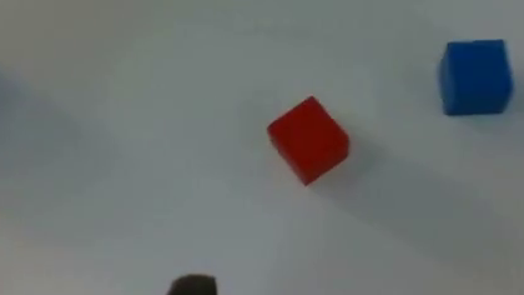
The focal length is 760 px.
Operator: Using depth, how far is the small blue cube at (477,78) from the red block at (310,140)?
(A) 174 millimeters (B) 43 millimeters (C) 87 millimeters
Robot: C
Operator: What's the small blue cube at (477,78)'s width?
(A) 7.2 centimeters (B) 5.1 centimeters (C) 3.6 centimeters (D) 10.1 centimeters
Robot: C
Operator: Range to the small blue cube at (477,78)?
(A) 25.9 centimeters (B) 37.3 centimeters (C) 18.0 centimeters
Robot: B
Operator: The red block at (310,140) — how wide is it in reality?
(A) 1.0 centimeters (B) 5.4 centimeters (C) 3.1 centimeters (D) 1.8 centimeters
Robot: C
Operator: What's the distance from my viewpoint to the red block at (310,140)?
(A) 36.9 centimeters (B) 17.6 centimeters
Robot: A
